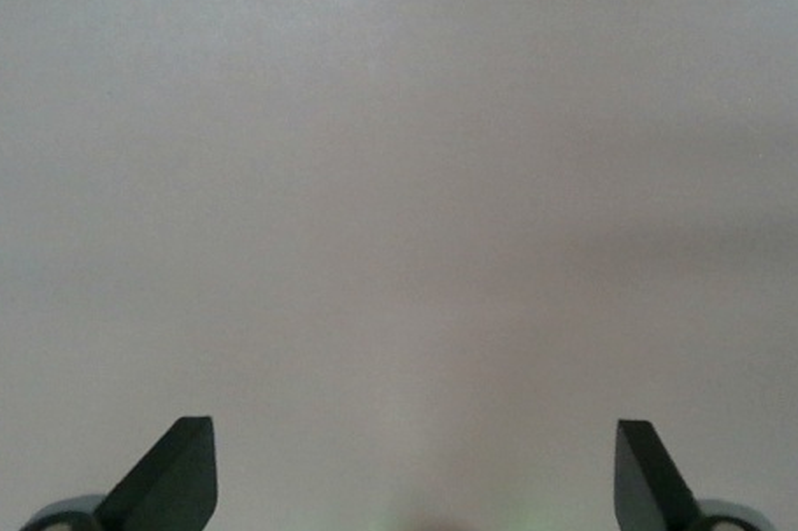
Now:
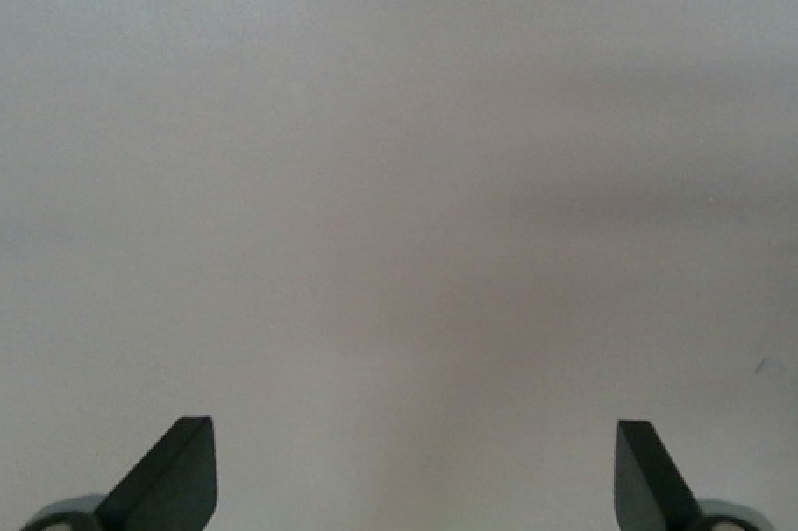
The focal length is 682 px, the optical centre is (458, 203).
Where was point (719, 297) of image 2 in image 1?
[774, 252]
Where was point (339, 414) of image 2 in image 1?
[412, 367]
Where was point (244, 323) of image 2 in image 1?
[326, 280]
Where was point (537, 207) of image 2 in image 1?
[593, 167]
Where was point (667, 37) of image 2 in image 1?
[711, 2]
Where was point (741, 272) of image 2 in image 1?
[794, 227]
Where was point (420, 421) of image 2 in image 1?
[487, 375]
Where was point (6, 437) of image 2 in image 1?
[118, 386]
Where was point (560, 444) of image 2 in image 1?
[622, 399]
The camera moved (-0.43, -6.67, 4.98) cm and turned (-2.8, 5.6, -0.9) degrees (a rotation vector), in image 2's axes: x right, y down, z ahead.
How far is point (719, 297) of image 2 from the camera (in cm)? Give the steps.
Match in image 1: (774, 252)
Lens distortion: small
Corrected for the turn = (774, 252) rotated by (2.8, -5.6, 0.9) degrees = (695, 222)
Shift in y = 222 - 297 = -75 px
Pixels from centre = 222 - 203 = 19 px
Depth = (focal length * move down - pixels from centre * move ahead) / shift = (682 * (-6.67) - 19 * 4.98) / (-75) = (-4548.94 - 94.62) / (-75) = -4643.56 / (-75) = 61.9 cm
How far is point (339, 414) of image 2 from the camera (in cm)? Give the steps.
Match in image 1: (412, 367)
Lens distortion: small
Corrected for the turn = (412, 367) rotated by (2.8, -5.6, 0.9) degrees = (343, 333)
Shift in y = 333 - 414 = -81 px
Pixels from centre = 333 - 203 = 130 px
Depth = (focal length * move down - pixels from centre * move ahead) / shift = (682 * (-6.67) - 130 * 4.98) / (-81) = (-4548.94 - 647.4) / (-81) = -5196.34 / (-81) = 64.2 cm
